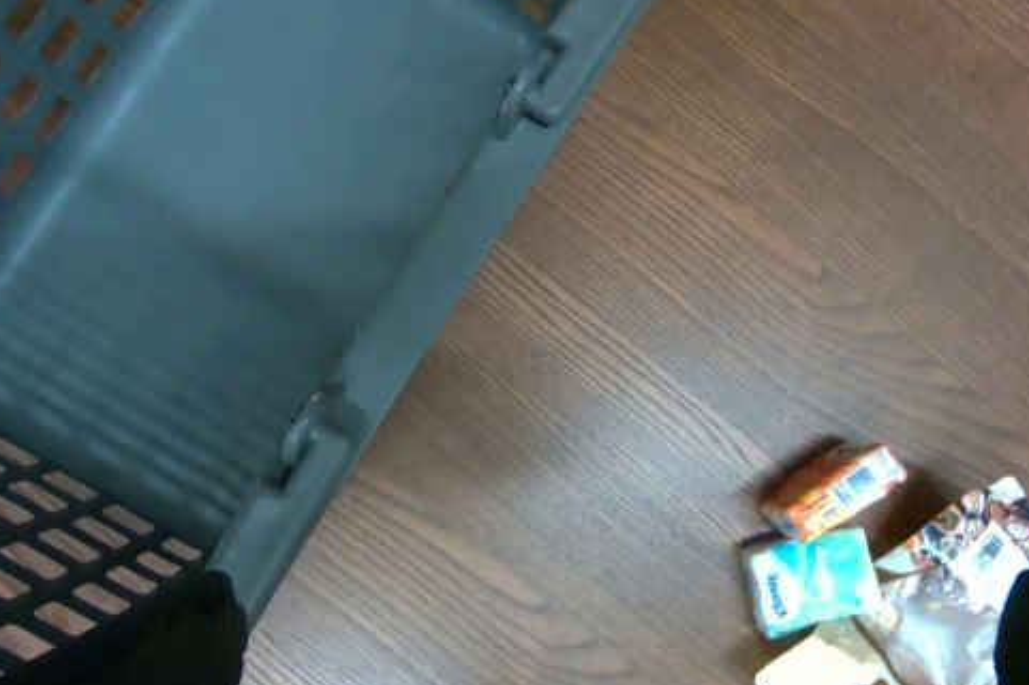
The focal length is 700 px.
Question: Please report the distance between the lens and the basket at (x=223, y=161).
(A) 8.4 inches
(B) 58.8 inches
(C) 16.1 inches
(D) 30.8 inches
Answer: (C)

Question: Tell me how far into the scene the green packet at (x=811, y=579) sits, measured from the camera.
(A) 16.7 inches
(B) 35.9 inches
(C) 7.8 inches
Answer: (A)

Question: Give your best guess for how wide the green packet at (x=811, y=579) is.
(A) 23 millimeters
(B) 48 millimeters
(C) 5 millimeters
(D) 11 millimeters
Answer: (B)

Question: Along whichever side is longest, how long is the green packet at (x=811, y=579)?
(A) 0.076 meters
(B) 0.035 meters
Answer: (A)

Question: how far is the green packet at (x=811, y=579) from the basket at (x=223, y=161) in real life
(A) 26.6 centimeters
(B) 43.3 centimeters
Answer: (B)

